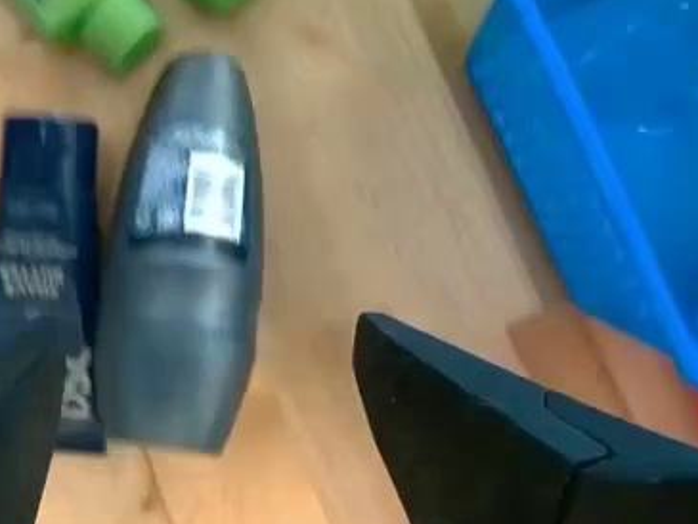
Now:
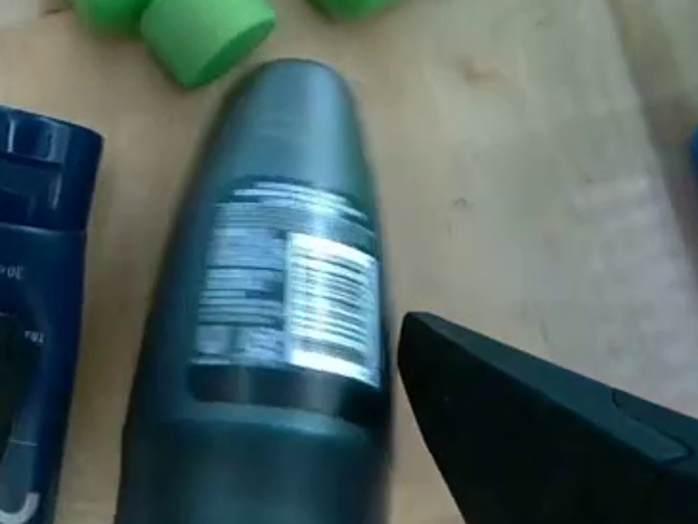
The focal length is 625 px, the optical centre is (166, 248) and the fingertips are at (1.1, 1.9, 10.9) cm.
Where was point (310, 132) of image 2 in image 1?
[214, 98]
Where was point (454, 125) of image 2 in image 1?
[302, 75]
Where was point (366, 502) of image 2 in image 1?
[240, 299]
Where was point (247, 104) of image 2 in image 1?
[172, 85]
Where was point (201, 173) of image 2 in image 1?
[143, 130]
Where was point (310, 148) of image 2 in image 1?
[214, 108]
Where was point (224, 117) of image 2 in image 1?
[156, 95]
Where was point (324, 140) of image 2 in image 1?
[223, 102]
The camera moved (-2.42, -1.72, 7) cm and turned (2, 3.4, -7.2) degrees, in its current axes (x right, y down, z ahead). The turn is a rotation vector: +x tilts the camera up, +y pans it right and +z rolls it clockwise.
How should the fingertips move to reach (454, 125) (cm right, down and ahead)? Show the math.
In image 1: (302, 75)
Lens distortion: small
Corrected for the turn = (302, 75) rotated by (-2, -3.4, 7.2) degrees = (281, 116)
Shift in x = 281 - 454 = -173 px
Pixels from centre = 281 - 166 = 115 px
Depth = (focal length * move right - pixels from centre * move ahead) / shift = (625 * (-2.42) - 115 * 7) / (-173) = (-1512.5 - 805) / (-173) = -2317.5 / (-173) = 13.4 cm
Right of the camera = (x - centre x) * depth / focal length = (454 - 166) * 13.4 / 625 = 6.2 cm
Down from the camera = (y - centre y) * depth / focal length = (125 - 248) * 13.4 / 625 = -2.6 cm
From the fingertips = (right, down, depth) - fingertips = (6.2, -2.6, 13.4) - (1.1, 1.9, 10.9) = (5.1, -4.5, 2.5) cm
Is that point where the fingertips would close? no
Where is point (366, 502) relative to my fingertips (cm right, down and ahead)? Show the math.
In image 1: (240, 299)
Lens distortion: small
Corrected for the turn = (240, 299) rotated by (-2, -3.4, 7.2) degrees = (195, 327)
Shift in y = 327 - 502 = -175 px
Pixels from centre = 327 - 248 = 79 px
Depth = (focal length * move down - pixels from centre * move ahead) / shift = (625 * (-1.72) - 79 * 7) / (-175) = (-1075 - 553) / (-175) = -1628 / (-175) = 9.3 cm
Right of the camera = (x - centre x) * depth / focal length = (366 - 166) * 9.3 / 625 = 3.0 cm
Down from the camera = (y - centre y) * depth / focal length = (502 - 248) * 9.3 / 625 = 3.8 cm
From the fingertips = (right, down, depth) - fingertips = (3.0, 3.8, 9.3) - (1.1, 1.9, 10.9) = (1.9, 1.9, -1.6) cm
Is that point where the fingertips would close? maybe
